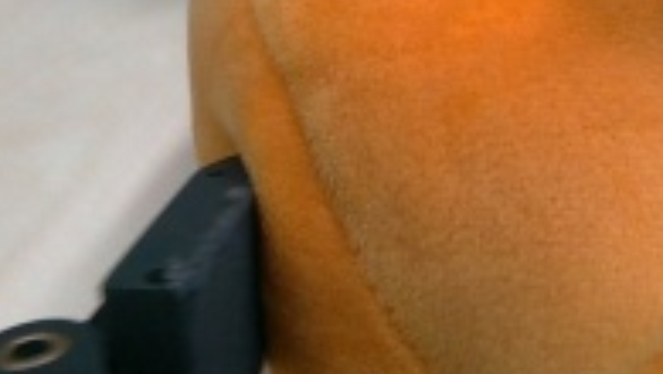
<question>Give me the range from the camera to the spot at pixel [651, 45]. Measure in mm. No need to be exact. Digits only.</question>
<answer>74</answer>
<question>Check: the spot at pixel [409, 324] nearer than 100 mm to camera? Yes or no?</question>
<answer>yes</answer>
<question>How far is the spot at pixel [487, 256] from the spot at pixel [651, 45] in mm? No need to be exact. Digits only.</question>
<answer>28</answer>
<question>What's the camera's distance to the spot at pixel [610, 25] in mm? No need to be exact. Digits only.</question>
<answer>74</answer>
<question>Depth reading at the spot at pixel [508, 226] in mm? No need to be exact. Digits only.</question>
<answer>75</answer>
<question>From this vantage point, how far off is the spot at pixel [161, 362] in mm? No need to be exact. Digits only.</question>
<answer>72</answer>
